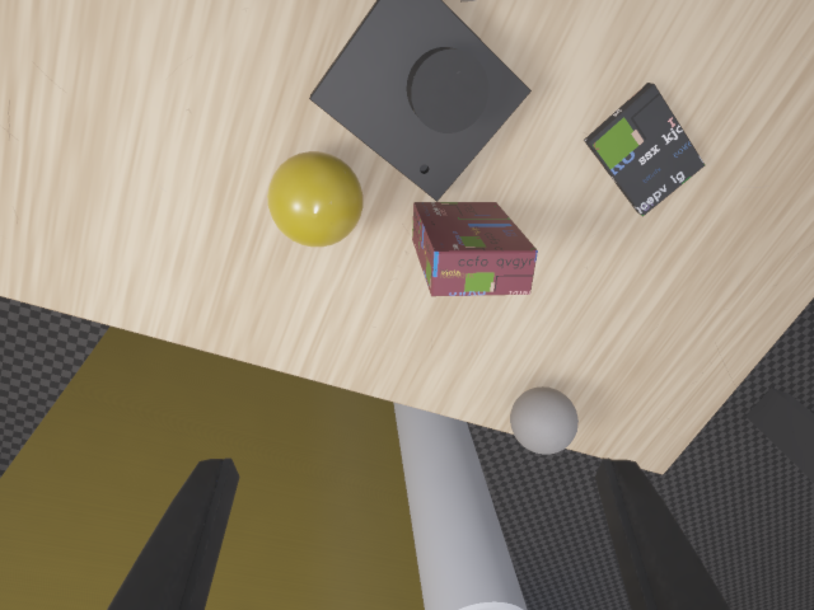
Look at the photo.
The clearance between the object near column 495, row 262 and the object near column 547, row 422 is 0.10 m.
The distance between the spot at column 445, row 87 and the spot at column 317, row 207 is 0.08 m.
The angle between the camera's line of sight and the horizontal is 60°.
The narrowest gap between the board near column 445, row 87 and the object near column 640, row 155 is 0.04 m.
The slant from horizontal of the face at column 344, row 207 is 37°.
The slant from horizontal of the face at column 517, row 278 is 0°.
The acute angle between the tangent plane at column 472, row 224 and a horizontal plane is 90°.
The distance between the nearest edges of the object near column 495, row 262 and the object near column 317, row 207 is 0.03 m.
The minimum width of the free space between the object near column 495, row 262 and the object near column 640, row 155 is 0.05 m.
